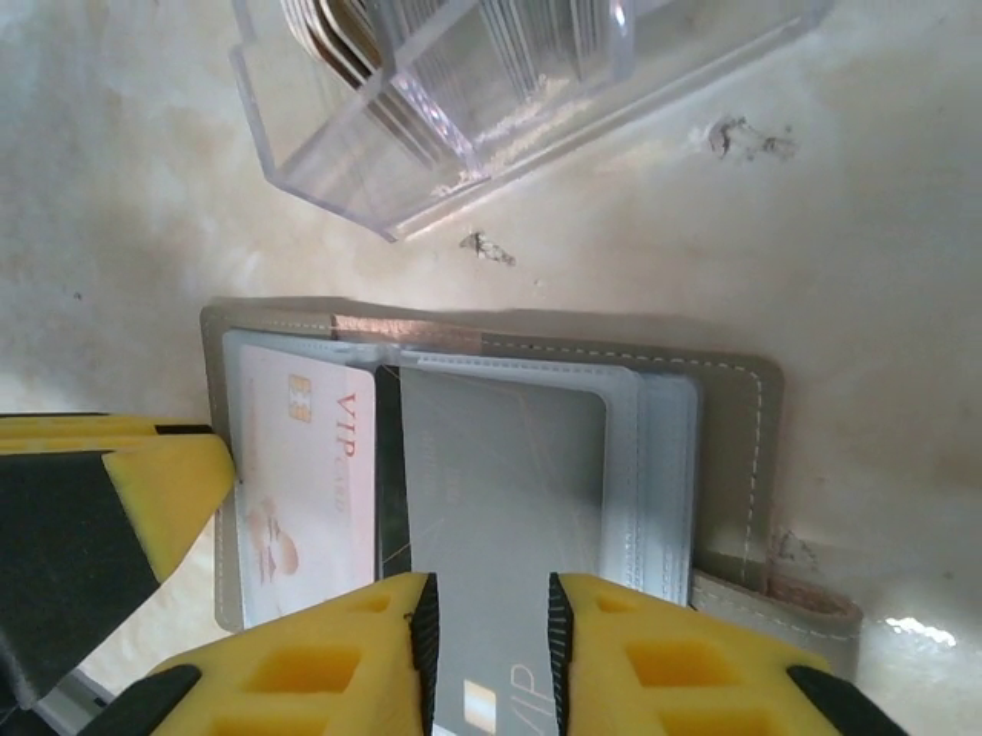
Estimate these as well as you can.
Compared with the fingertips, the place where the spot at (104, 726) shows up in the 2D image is lower.
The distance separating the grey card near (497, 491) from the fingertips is 0.033 metres.
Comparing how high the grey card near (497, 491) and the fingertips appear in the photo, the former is higher.
